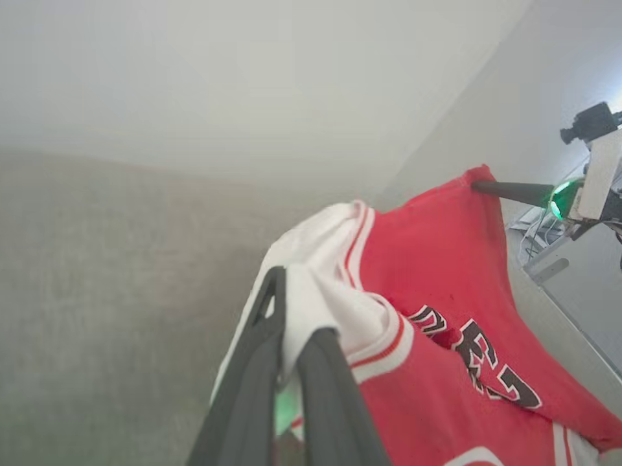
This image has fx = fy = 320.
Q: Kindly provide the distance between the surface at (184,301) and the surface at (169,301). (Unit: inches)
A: Close to 0.4in.
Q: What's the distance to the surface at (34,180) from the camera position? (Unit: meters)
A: That's 0.216m.
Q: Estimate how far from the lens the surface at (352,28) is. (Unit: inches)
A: Looks like 19.0in.
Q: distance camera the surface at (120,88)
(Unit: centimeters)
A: Roughly 40.3cm from the viewpoint.
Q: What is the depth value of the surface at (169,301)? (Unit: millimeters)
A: Looks like 198mm.
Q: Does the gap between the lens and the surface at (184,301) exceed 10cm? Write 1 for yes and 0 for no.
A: 1
